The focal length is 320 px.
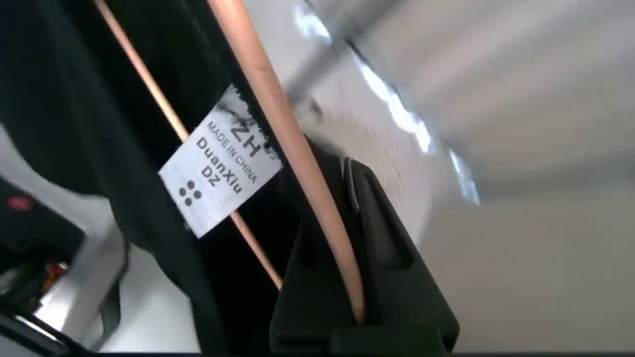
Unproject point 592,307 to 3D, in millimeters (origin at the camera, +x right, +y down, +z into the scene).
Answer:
(750, 339, 844)

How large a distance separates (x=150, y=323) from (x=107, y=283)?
0.428 ft

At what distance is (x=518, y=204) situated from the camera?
1.186 meters

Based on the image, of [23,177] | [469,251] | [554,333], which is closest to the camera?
[23,177]

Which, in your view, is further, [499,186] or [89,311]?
[499,186]

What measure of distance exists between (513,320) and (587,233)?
35.0 cm

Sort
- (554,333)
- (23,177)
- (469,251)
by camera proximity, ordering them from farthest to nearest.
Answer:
(469,251), (554,333), (23,177)

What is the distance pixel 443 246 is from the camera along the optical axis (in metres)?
1.317

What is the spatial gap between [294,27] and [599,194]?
1.222m

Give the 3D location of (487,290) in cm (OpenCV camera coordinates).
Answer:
(58.7, 36.7, 106.9)

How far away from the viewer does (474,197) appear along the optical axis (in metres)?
1.356

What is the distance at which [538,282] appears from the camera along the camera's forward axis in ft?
3.196

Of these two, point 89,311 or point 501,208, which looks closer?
point 89,311

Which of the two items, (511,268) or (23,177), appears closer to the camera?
(23,177)

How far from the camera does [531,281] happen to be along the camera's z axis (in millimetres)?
990

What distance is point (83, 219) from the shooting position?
0.679 metres

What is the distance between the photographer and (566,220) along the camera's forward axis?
40.33 inches

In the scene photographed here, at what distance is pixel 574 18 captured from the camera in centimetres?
76.3

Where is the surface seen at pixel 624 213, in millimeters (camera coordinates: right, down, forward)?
(905, 93, 913)

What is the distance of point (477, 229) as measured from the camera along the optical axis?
1246 millimetres

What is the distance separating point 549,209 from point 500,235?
0.588ft

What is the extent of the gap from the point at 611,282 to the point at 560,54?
2.072ft

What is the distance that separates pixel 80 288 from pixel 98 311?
0.231ft
